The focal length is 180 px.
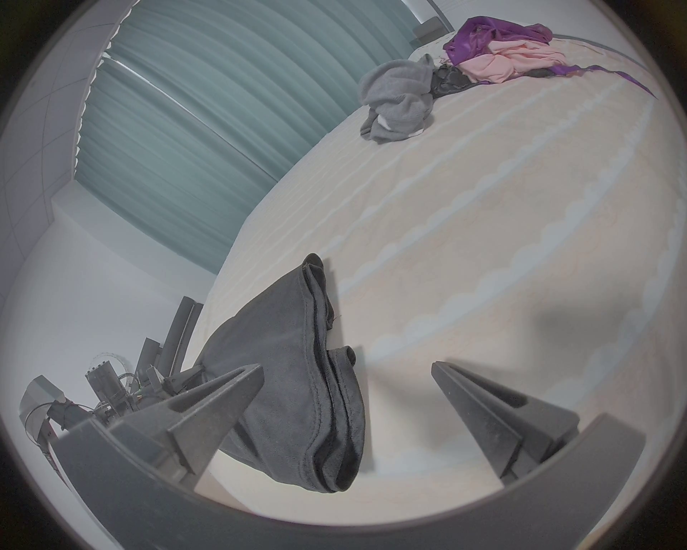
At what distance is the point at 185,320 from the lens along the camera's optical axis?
1.688 metres

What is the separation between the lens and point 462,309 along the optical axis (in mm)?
103

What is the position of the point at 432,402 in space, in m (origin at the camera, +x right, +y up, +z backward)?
(0.051, -0.072, -0.087)

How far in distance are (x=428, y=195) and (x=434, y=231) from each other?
0.049 metres

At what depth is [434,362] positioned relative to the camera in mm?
92

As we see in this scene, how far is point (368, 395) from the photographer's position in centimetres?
11.3

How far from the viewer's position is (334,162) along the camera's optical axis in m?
0.444

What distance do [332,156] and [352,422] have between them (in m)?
0.610

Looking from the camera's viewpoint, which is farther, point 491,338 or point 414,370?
point 414,370

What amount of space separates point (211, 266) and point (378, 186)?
257.4 centimetres

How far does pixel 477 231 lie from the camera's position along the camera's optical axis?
116mm

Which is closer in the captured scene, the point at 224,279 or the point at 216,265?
the point at 224,279

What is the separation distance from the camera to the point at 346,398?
0.108 m

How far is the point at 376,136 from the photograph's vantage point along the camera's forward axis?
0.293 m

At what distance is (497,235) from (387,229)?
10.2cm

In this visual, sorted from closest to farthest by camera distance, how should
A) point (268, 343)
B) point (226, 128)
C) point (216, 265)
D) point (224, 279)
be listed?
point (268, 343) < point (224, 279) < point (226, 128) < point (216, 265)

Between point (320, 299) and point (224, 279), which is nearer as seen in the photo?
point (320, 299)

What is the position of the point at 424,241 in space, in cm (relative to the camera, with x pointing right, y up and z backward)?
(6.8, 2.9, -14.6)

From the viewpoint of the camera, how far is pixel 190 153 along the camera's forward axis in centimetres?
109.6

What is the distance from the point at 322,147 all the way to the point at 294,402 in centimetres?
93.3

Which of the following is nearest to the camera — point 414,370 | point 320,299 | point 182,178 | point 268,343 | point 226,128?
point 414,370

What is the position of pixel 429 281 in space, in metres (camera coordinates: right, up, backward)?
(0.062, -0.004, -0.127)

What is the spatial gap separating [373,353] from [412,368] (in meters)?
0.031
